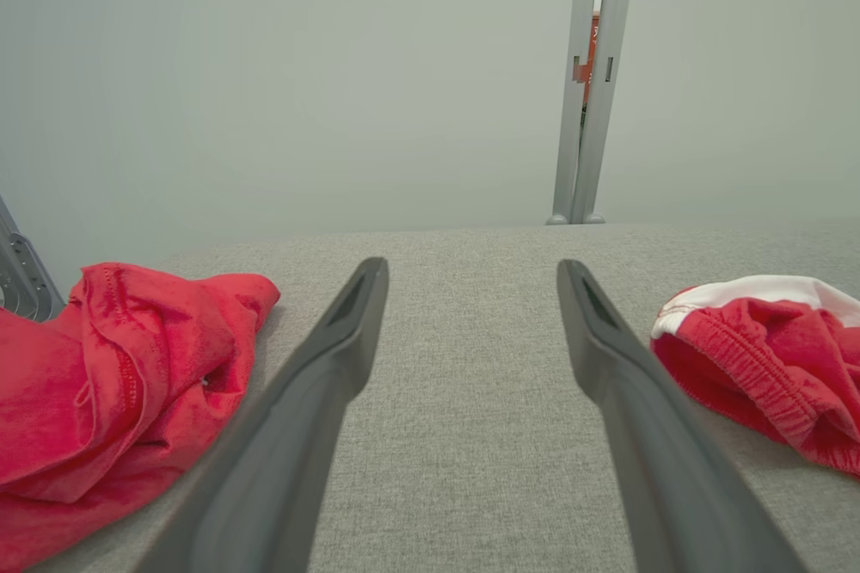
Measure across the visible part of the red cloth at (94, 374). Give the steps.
True size ≈ 12.1 cm
Endpoints: (94, 266), (94, 530)
Size in pixels = 530 - 266 = 264 px
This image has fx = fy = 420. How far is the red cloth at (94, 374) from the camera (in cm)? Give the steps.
Depth = focal length · true size / size in pixels = 420 · 12.1 / 264 = 19.2 cm
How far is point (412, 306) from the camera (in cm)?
31.2
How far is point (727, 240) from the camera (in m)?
0.401
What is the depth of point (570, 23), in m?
0.599
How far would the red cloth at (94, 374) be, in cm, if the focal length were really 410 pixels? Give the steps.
Depth = focal length · true size / size in pixels = 410 · 12.1 / 264 = 18.8 cm
